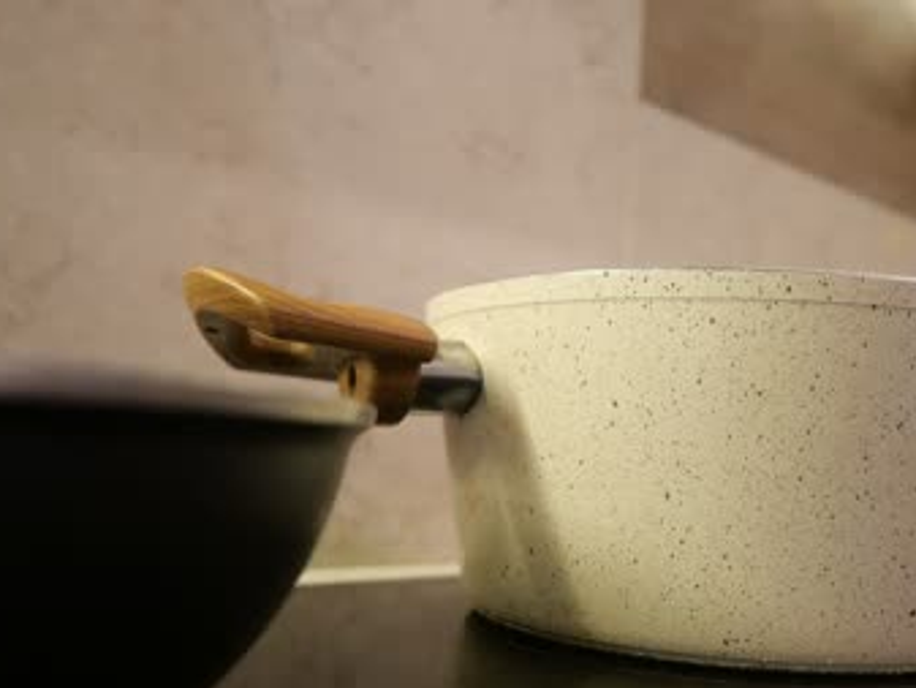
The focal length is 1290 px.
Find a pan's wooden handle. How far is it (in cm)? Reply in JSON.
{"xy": [311, 338], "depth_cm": 45.4}
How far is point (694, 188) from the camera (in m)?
0.896
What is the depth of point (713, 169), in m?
0.915
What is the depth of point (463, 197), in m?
0.735
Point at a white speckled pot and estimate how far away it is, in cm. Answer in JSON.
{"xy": [767, 460], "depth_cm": 47.1}
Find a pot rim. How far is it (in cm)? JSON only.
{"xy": [765, 289], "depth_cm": 47.0}
